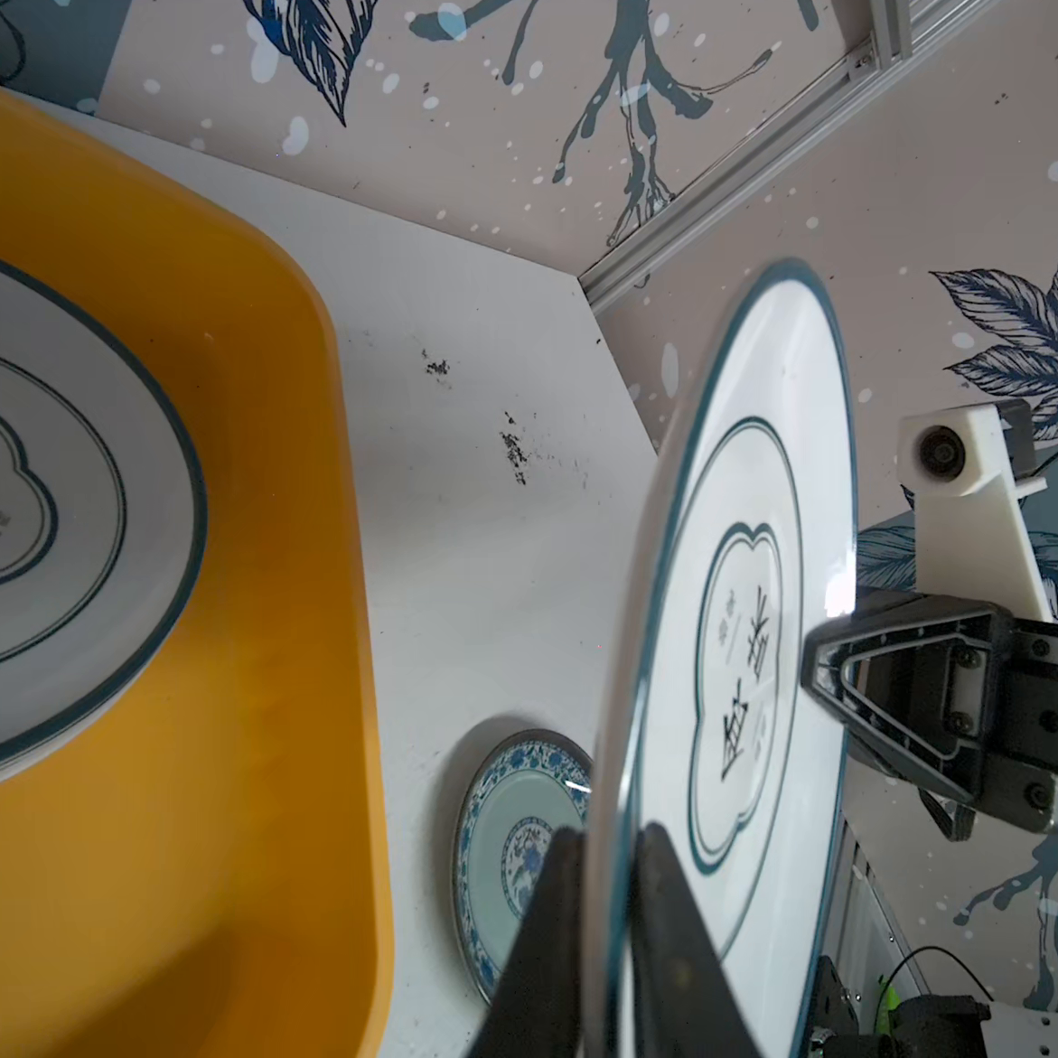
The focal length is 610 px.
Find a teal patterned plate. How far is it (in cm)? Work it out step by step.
Location: (510, 837)
Edges: (458, 935), (561, 735)
Apparent size = sqrt((561 - 458)^2 + (935 - 735)^2) = 225 px
Real size ≈ 12.7 cm
Distance from the camera = focal length * real size / apparent size = 610 * 12.7 / 225 = 34.4 cm
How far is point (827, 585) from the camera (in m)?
0.203
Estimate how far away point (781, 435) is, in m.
0.156
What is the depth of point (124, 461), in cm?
23.8
